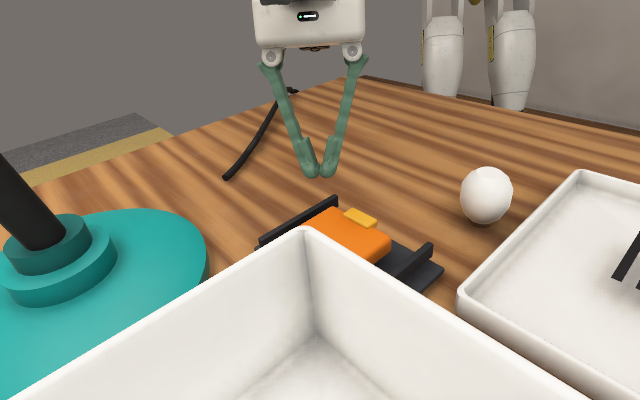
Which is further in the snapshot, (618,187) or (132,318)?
(618,187)

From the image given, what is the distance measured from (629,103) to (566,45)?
1.592 ft

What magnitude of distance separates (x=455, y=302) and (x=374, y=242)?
93 mm

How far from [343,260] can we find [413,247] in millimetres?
212

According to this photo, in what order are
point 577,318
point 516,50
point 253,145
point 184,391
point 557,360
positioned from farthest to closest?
point 516,50 → point 253,145 → point 577,318 → point 557,360 → point 184,391

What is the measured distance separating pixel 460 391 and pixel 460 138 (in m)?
0.526

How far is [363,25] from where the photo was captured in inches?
13.26

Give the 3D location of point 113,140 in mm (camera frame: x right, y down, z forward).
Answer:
(-756, -218, 1398)

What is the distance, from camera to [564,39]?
2279 mm

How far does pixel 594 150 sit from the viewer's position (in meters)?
0.596

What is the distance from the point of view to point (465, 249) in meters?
0.433

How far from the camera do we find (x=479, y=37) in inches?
103.96

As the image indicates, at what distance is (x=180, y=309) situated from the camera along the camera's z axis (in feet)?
0.744

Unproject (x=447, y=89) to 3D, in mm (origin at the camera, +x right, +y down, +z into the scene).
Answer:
(341, -295, 1020)

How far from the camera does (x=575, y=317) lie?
1.116 ft

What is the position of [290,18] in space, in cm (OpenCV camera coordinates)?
(-2.6, -16.0, 33.6)

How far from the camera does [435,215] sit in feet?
1.607

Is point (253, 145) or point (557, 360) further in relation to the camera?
point (253, 145)

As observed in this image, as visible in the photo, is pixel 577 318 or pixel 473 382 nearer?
pixel 473 382

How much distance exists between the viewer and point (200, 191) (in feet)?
1.926

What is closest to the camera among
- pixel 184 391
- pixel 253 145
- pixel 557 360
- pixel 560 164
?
pixel 184 391

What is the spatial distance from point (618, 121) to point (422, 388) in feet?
8.830

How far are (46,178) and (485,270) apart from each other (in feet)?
4.274
